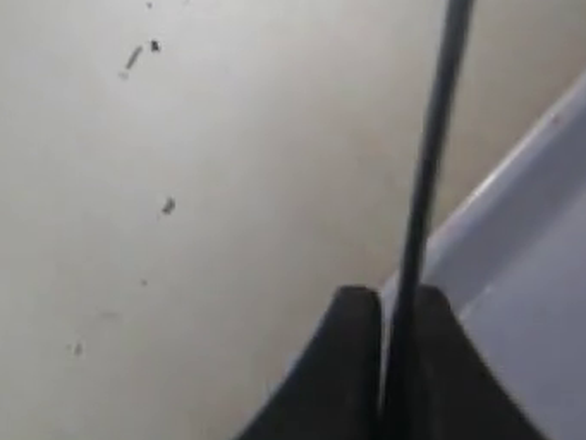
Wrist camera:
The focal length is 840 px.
[request] For point (306, 201) and point (573, 162), which is farther from the camera?
[reply] point (306, 201)
[request] distance from camera to point (509, 291), in cm?
[reply] about 20.8 cm
[request] How far would I have to move to get from point (509, 291) to point (573, 162) in a straight line, in cm?
[reply] about 3.6 cm
